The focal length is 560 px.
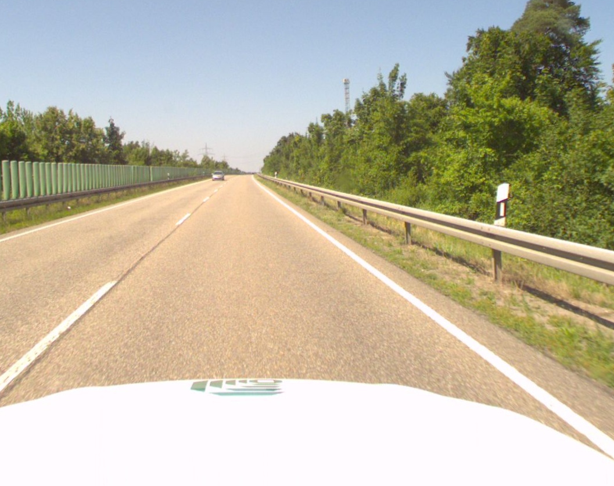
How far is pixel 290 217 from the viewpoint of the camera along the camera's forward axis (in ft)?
59.6

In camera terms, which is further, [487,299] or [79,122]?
[79,122]

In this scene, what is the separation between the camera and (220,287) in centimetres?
746

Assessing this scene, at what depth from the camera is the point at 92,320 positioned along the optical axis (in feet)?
18.6

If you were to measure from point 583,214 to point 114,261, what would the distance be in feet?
28.2

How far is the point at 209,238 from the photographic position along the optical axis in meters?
12.6

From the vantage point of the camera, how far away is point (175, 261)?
30.4ft

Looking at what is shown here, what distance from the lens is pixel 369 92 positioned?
120ft

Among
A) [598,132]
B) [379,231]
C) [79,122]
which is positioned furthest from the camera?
[79,122]

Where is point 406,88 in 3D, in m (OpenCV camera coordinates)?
(4.68, -7.45, 27.61)

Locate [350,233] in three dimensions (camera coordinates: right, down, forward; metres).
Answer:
(0.94, -0.25, 13.70)

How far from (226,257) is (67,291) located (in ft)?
10.7

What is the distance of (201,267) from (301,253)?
226 centimetres

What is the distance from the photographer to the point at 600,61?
53936 mm

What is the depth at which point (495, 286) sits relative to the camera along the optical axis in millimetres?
7793

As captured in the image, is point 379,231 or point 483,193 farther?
point 483,193

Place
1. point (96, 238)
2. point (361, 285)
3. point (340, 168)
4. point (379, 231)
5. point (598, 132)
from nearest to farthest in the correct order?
1. point (361, 285)
2. point (598, 132)
3. point (96, 238)
4. point (379, 231)
5. point (340, 168)

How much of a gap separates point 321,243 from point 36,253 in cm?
561

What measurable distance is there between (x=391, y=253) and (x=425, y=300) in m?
3.62

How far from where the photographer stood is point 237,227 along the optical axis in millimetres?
14788

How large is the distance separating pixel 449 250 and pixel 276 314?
5738 mm

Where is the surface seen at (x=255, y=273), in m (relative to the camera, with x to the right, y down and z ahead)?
(-0.80, 0.43, 8.38)

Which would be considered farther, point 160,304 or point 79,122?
point 79,122
